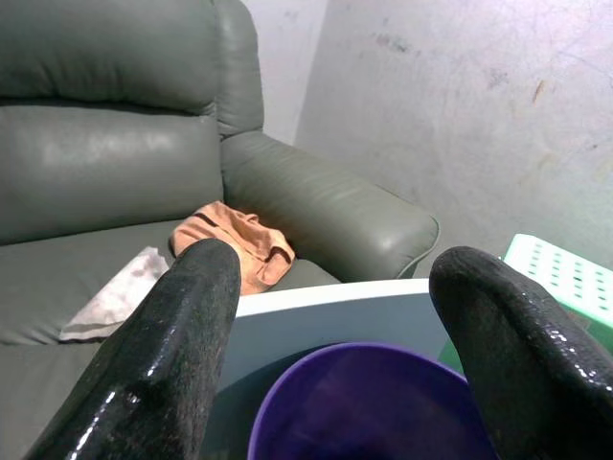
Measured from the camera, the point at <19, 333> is 22 inches away.
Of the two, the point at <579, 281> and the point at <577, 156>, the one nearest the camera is the point at <579, 281>.
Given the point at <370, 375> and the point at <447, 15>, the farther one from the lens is the point at <447, 15>.
